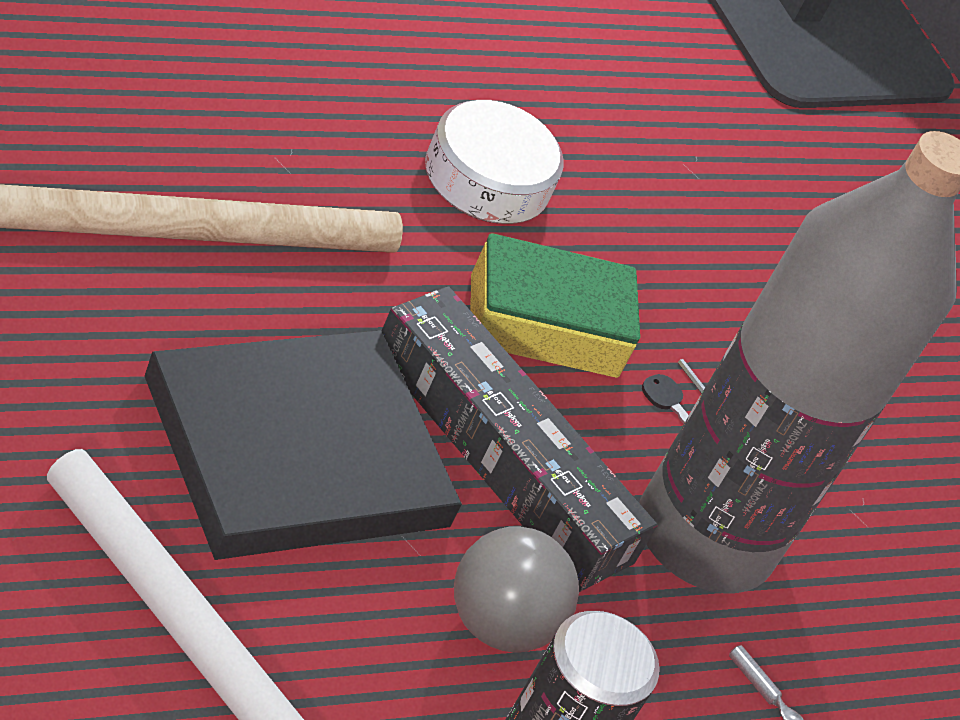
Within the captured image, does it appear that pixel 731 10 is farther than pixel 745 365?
Yes

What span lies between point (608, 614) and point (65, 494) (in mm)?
298

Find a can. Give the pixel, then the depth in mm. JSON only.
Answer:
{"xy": [494, 162], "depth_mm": 1440}

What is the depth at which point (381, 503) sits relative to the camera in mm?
1240

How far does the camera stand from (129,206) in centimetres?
132.8

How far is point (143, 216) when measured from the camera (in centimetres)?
133.0

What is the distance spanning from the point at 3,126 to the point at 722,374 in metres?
0.465

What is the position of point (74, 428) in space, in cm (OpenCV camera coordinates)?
(-22.0, 3.7, 123.8)

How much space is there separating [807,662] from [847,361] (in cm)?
21.3

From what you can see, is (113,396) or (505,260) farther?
(505,260)

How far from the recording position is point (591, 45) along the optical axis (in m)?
1.613

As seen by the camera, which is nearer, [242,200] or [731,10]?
[242,200]

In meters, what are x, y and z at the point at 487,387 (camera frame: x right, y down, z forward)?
(0.004, 0.016, 1.302)

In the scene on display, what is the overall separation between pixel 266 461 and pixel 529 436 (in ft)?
0.502

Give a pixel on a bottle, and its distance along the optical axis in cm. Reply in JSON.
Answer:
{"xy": [808, 373], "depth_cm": 117.9}

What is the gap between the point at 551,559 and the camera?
119.4 cm

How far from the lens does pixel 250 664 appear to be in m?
1.141

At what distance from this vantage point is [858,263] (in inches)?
44.82

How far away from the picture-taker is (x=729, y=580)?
1298 millimetres
